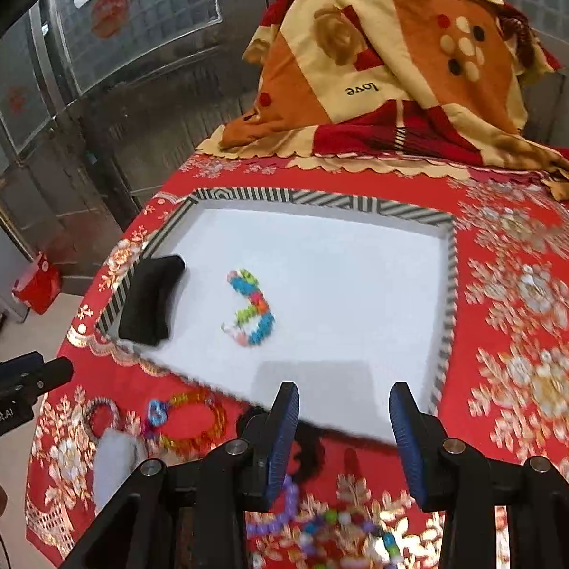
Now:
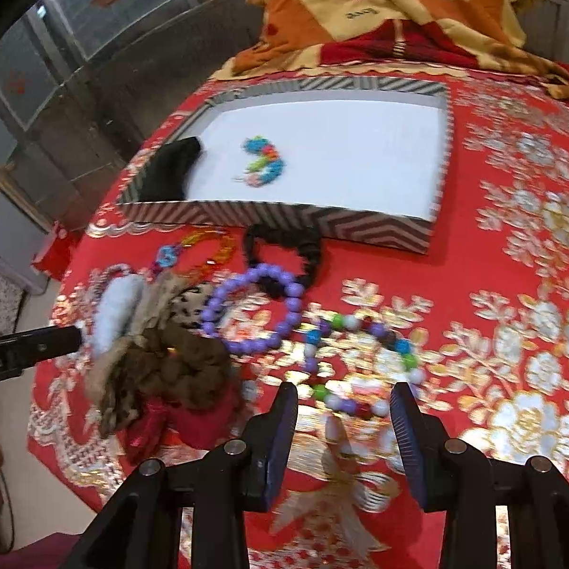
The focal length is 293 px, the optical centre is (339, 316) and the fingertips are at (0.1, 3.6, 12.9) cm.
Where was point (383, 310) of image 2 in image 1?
[374, 506]
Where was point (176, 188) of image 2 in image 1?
[160, 326]
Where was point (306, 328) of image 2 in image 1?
[303, 516]
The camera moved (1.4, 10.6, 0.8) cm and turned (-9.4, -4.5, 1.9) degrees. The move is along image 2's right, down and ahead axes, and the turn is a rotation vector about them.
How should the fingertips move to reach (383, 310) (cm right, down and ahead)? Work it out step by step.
Same point in image 1: (374, 506)
Lens distortion: too large to triangulate
Estimated depth ≈ 18.3 cm
Right of the camera = (x − centre x) × depth / focal length = (383 − 339) × 18.3 / 293 = 2.7 cm
Down from the camera = (y − centre y) × depth / focal length = (310 − 316) × 18.3 / 293 = -0.4 cm
From the fingertips = (right, down, depth) − fingertips = (2.7, -0.4, 18.3) − (0.1, 3.6, 12.9) = (2.6, -4.0, 5.4) cm
Would the fingertips close on that exact spot? no
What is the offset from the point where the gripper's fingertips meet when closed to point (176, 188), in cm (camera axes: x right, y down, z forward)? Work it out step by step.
Same point in image 1: (160, 326)
Lens distortion: too large to triangulate
Estimated depth ≈ 24.4 cm
Right of the camera ≈ -16.6 cm
Down from the camera ≈ -13.1 cm
From the fingertips = (right, down, depth) − fingertips = (-16.6, -13.1, 24.4) − (0.1, 3.6, 12.9) = (-16.7, -16.7, 11.5) cm
Would the fingertips close on that exact spot? no
